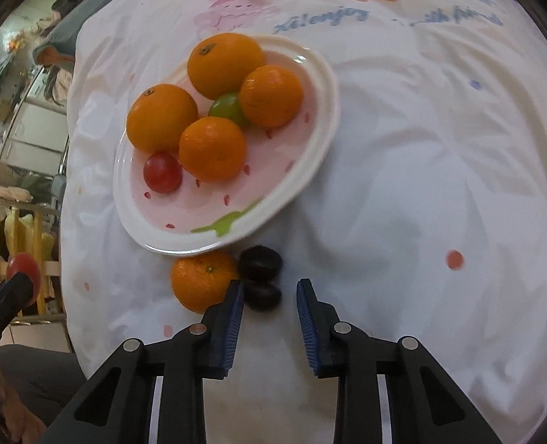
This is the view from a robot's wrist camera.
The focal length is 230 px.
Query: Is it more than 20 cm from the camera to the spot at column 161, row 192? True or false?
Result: false
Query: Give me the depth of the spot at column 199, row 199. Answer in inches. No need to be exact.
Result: 6
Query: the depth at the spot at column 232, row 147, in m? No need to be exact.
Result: 0.13
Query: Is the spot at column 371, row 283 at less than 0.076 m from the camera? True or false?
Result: false
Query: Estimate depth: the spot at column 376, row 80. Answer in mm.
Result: 120
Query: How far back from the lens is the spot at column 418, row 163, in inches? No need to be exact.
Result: 4
